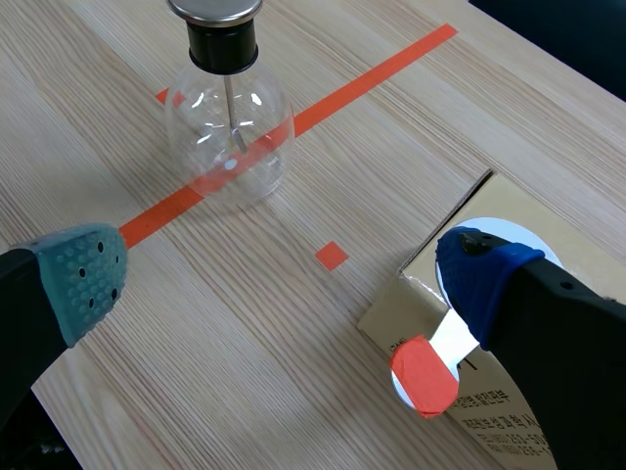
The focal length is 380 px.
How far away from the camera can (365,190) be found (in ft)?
1.09

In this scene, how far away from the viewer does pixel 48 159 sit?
0.32 m

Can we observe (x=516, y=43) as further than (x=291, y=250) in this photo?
Yes

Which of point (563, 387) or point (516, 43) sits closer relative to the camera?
point (563, 387)

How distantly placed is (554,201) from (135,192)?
0.37m

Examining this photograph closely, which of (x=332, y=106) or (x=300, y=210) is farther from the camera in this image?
(x=332, y=106)

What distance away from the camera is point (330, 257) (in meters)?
0.30

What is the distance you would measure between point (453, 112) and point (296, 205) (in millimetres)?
194

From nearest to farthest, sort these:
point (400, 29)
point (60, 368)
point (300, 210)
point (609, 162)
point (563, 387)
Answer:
point (563, 387), point (60, 368), point (300, 210), point (609, 162), point (400, 29)

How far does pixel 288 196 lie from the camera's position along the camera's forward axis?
323 millimetres

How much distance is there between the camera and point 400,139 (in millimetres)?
362

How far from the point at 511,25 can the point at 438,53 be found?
5.62 inches

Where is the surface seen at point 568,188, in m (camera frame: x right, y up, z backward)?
(0.233, 0.041, -0.354)

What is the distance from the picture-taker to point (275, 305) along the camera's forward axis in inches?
11.03

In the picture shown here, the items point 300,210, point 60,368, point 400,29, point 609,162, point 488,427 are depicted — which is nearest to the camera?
point 488,427

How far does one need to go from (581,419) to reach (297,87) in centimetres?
36.7

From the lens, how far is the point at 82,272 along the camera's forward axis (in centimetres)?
9.1

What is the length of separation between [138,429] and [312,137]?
0.26 meters

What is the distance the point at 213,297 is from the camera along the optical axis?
0.28 m

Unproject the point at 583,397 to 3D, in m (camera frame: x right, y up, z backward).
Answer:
(0.046, -0.029, -0.066)

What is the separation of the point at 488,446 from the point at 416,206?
183 mm

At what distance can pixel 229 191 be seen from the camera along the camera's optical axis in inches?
11.39

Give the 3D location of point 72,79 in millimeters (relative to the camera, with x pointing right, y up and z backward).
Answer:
(-234, 145, -358)
